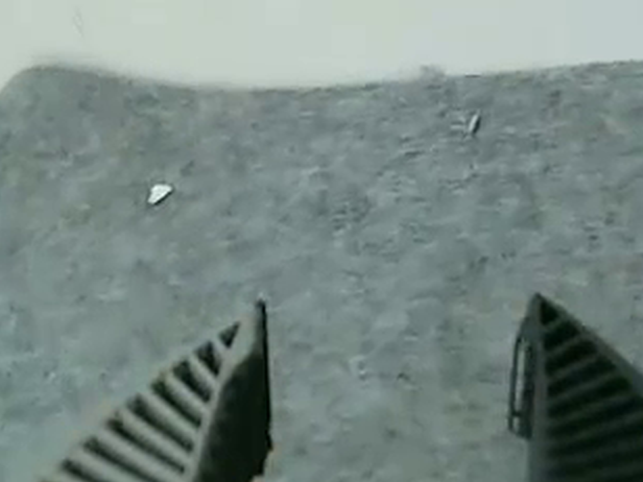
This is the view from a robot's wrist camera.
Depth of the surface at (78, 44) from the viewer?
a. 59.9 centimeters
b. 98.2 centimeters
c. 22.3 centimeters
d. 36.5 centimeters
d
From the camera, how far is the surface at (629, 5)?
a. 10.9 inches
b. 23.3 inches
a
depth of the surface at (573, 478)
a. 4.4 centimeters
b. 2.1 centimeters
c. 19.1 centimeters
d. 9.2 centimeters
d
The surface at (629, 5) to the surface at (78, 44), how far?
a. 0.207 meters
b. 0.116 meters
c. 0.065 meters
a
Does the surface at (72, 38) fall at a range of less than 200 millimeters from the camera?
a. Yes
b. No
b
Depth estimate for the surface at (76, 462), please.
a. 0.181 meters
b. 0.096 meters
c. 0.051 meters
b
